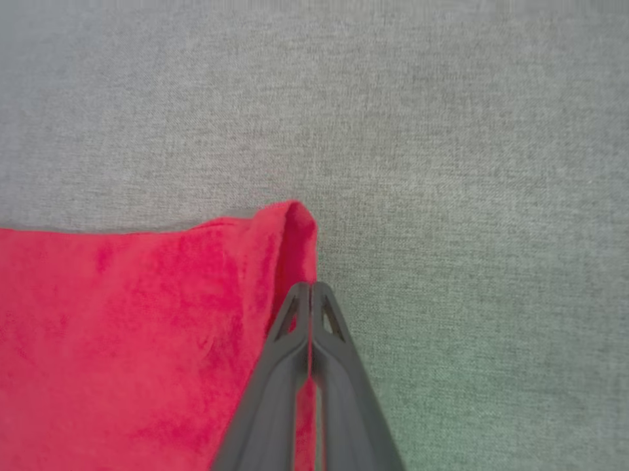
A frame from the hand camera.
the point at (622, 280) range from camera:
11.8 cm.
sensor-to-point at (51, 383) distance:
14.1 cm.
viewer distance to the point at (334, 353):
7.4 cm.
depth reading for the point at (384, 120):
14.1 cm.
the point at (466, 359) compared to the point at (11, 243), nearer:
The point at (466, 359).
the point at (287, 137) distance to camera:
14.7 cm.
3D distance between the point at (287, 137) and the point at (334, 353):
10.3 cm.
